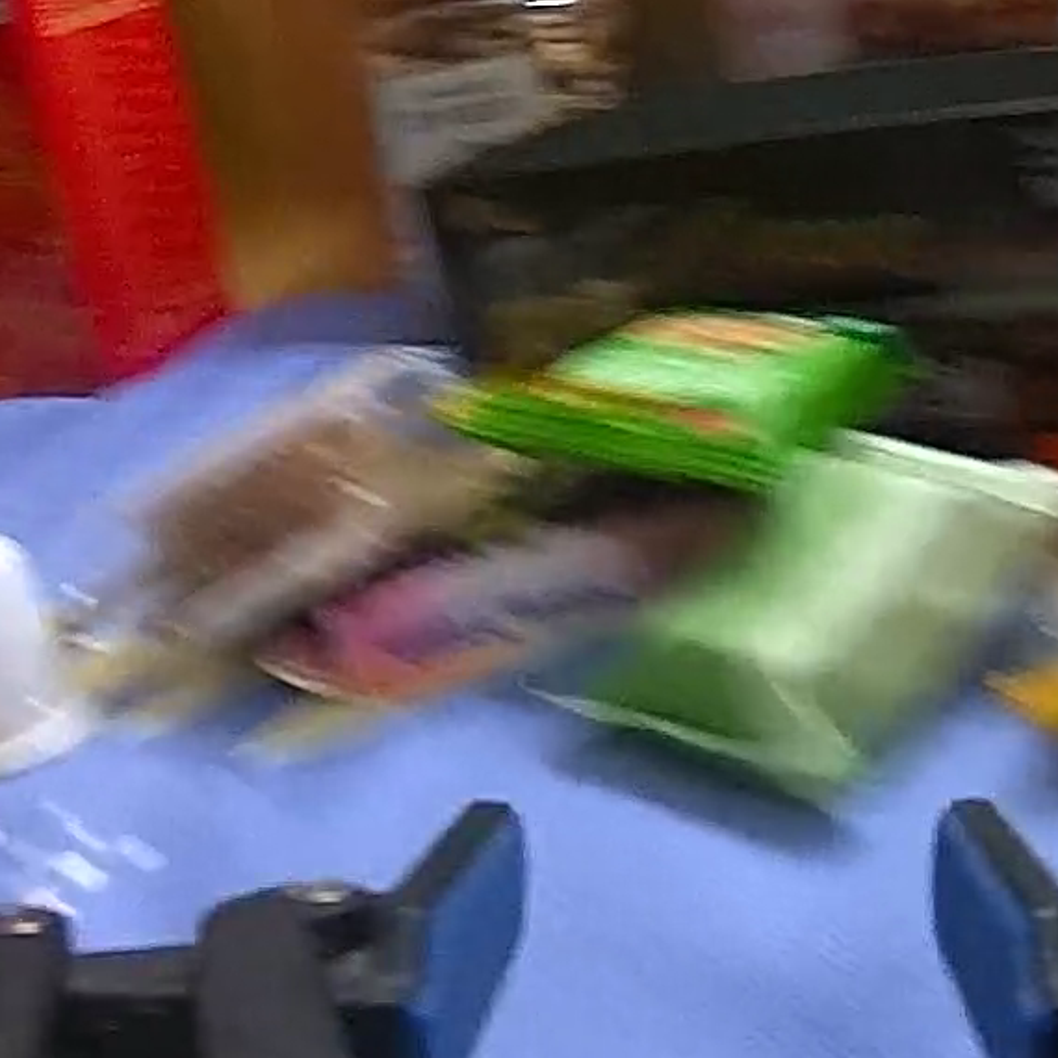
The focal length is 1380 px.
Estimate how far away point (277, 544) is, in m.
0.289
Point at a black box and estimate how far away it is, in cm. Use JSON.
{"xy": [1001, 205], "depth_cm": 29.3}
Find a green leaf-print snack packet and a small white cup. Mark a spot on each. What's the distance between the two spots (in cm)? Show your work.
Green leaf-print snack packet: at (713, 398), depth ≈ 27.5 cm
Small white cup: at (0, 708), depth ≈ 28.3 cm
Gap in the image plane ≈ 17.7 cm
Depth gap = 28.3 - 27.5 = 0.8 cm
Distance = √(gap in the image plane² + depth gap²) = √(17.7² + 0.8²) = 17.7 cm
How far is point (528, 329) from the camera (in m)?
0.353
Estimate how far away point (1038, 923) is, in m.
0.098
